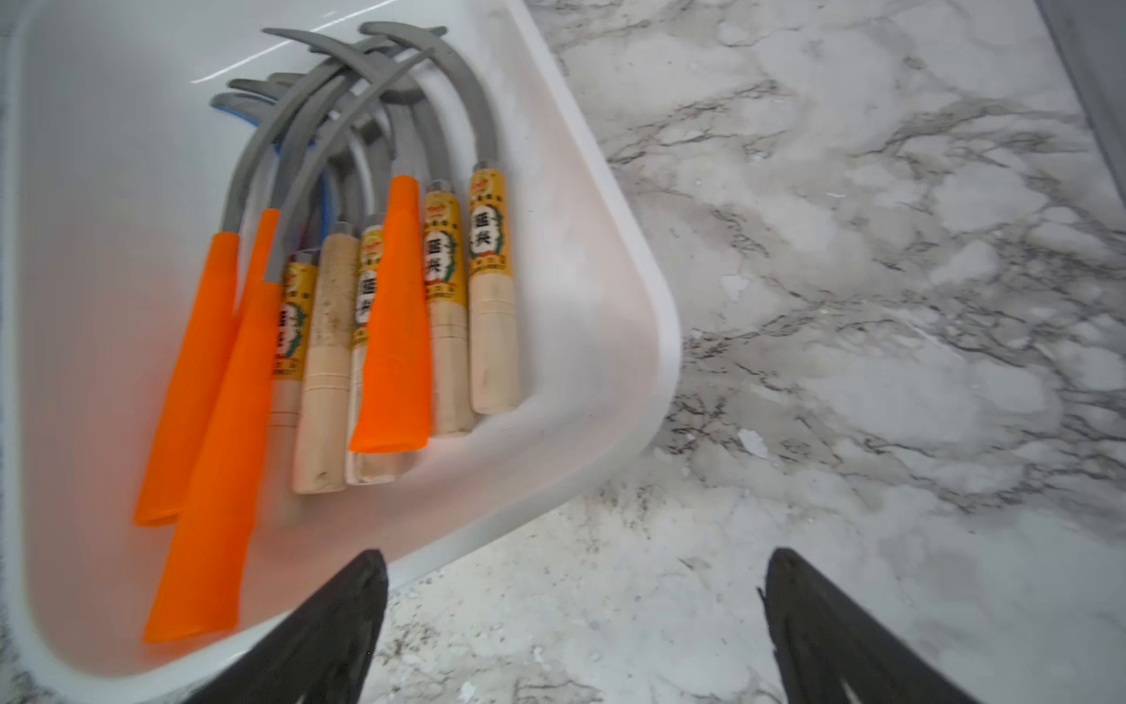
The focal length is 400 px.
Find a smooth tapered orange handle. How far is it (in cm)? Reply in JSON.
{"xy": [209, 335], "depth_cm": 19.3}
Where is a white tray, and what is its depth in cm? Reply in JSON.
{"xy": [123, 152], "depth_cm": 23.2}
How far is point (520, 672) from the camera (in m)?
0.179
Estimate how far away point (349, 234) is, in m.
0.227
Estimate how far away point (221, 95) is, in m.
0.277
